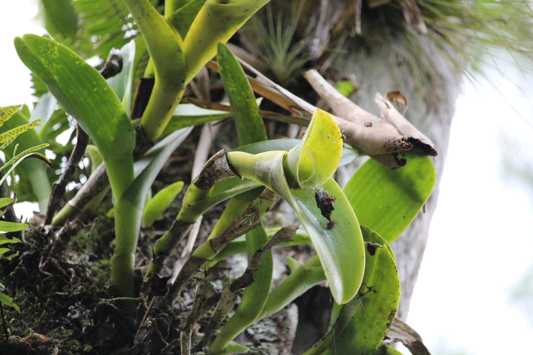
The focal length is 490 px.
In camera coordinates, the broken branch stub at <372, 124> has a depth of 13.3 inches.
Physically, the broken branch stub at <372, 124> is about 4.0 inches in length.
